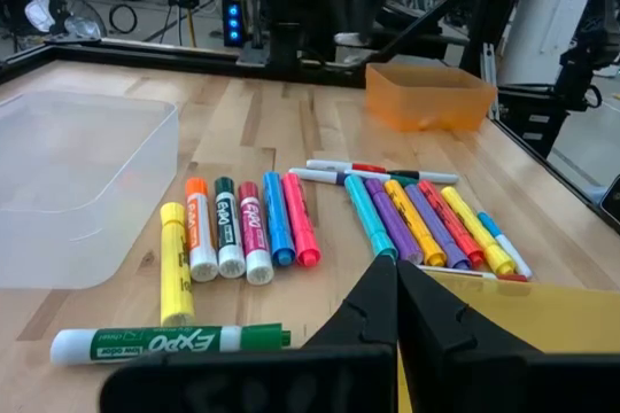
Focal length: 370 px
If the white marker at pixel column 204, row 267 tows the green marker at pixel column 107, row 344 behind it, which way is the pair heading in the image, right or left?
Right.
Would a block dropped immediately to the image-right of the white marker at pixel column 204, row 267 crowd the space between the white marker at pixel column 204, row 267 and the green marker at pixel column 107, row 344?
No.
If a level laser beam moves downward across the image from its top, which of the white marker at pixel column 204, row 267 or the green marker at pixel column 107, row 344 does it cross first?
The white marker.
